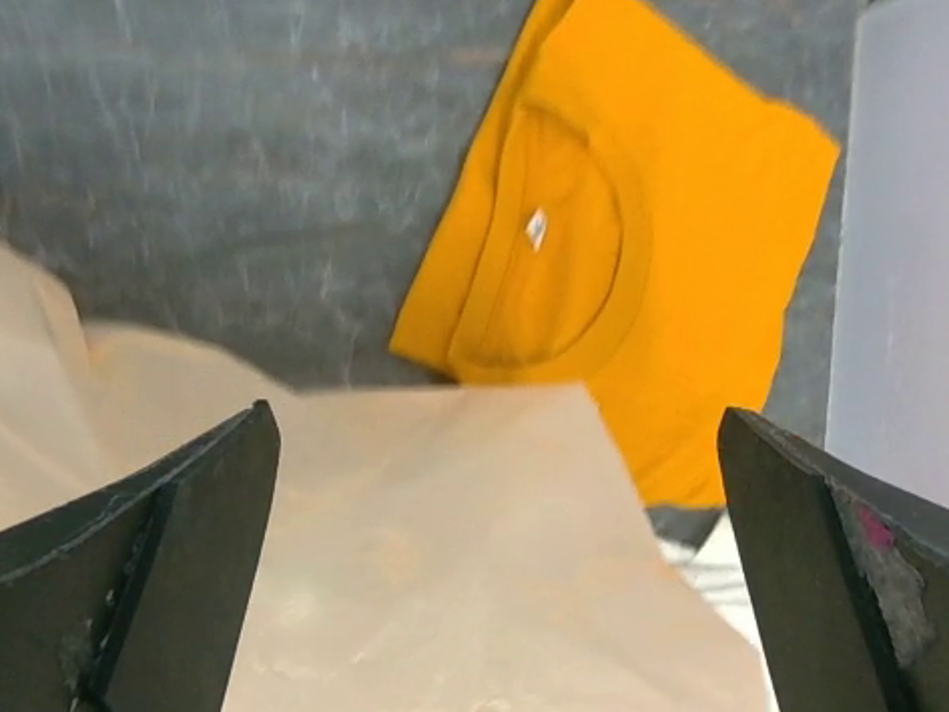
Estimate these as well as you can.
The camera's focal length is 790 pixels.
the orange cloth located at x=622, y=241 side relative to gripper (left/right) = right
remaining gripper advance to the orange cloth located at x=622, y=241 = 23 centimeters
